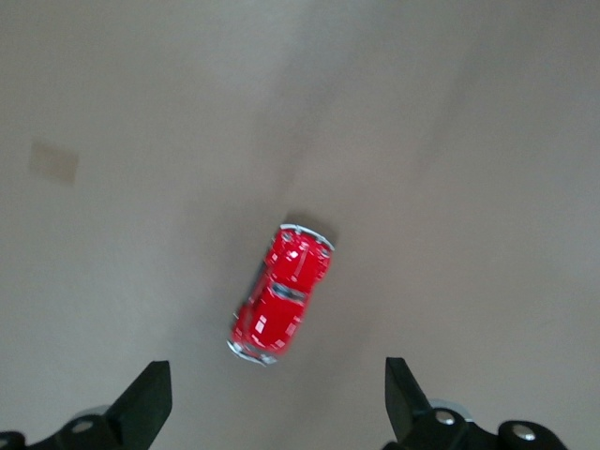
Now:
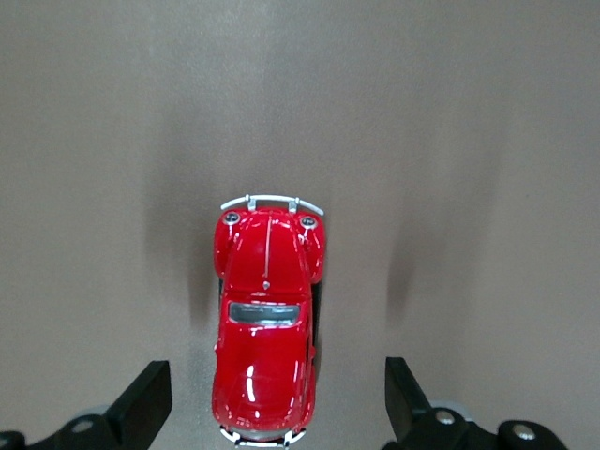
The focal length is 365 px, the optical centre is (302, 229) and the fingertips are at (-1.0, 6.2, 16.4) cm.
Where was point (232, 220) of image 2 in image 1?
[287, 238]
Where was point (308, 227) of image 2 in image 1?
[324, 256]
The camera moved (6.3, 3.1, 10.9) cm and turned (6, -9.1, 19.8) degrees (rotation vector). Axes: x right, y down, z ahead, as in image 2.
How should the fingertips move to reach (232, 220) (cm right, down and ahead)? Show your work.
Same point in image 1: (287, 238)
Lens distortion: small
Without the rotation = (287, 238) rotated by (-6, 9.1, -19.8) degrees = (355, 271)
Shift in x = 355 - 232 = 123 px
Pixels from centre = 355 - 302 = 53 px
Depth = (focal length * move right - pixels from centre * move ahead) / shift = (365 * 6.3 - 53 * 10.9) / 123 = (2299.5 - 577.7) / 123 = 1721.8 / 123 = 14.0 cm
Right of the camera = (x - centre x) * depth / focal length = (232 - 302) * 14.0 / 365 = -2.7 cm
Down from the camera = (y - centre y) * depth / focal length = (220 - 229) * 14.0 / 365 = -0.3 cm
Offset = (right, down, depth) - fingertips = (-2.7, -0.3, 14.0) - (-1.0, 6.2, 16.4) = (-1.7, -6.5, -2.4) cm
Would closing now pinch that exact spot? no
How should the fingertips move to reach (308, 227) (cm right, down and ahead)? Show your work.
Same point in image 1: (324, 256)
Lens distortion: small
Without the rotation = (324, 256) rotated by (-6, 9.1, -19.8) degrees = (398, 276)
Shift in x = 398 - 308 = 90 px
Pixels from centre = 398 - 302 = 96 px
Depth = (focal length * move right - pixels from centre * move ahead) / shift = (365 * 6.3 - 96 * 10.9) / 90 = (2299.5 - 1046.4) / 90 = 1253.1 / 90 = 13.9 cm
Right of the camera = (x - centre x) * depth / focal length = (308 - 302) * 13.9 / 365 = 0.2 cm
Down from the camera = (y - centre y) * depth / focal length = (227 - 229) * 13.9 / 365 = -0.1 cm
Offset = (right, down, depth) - fingertips = (0.2, -0.1, 13.9) - (-1.0, 6.2, 16.4) = (1.2, -6.3, -2.5) cm
Would closing now pinch that exact spot? no
